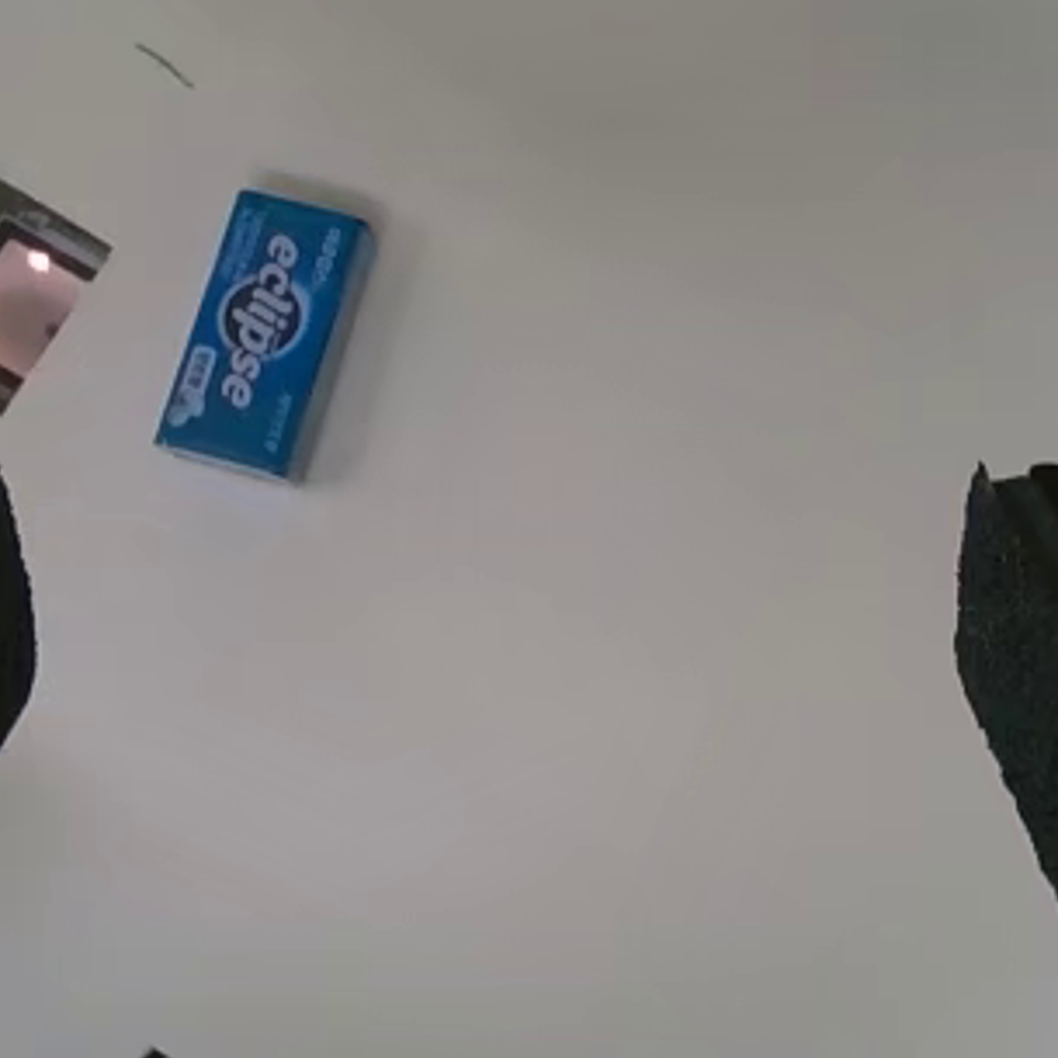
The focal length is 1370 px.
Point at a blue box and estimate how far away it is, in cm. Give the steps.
Position in the image: (261, 355)
Opposite edges: (225, 464), (312, 204)
Size in pixels = √((312 - 225)² + (464 - 204)²) = 274 px
Physical size ≈ 7.6 cm
Depth = focal length × physical size / size in pixels = 1370 × 7.6 / 274 = 38.0 cm
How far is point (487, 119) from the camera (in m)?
0.416
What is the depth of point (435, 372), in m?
0.399
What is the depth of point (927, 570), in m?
0.389
